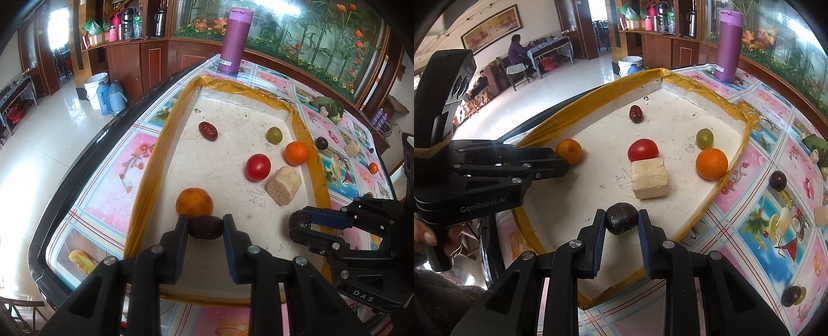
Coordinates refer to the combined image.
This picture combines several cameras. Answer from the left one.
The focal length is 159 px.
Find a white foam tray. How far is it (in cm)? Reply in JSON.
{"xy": [153, 165], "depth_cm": 12.2}
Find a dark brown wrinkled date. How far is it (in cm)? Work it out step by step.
Location: (206, 229)
Endpoints: (206, 215), (206, 240)
Apparent span = 240 − 215 = 25 px
True span ≈ 1.9 cm
Distance = focal length × true span / apparent span = 159 × 1.9 / 25 = 12.1 cm
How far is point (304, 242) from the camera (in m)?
0.112
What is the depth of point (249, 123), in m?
0.241
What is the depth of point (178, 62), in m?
1.099
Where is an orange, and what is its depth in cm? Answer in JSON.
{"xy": [194, 203], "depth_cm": 12.4}
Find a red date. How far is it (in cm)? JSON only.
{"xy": [207, 131], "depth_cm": 19.7}
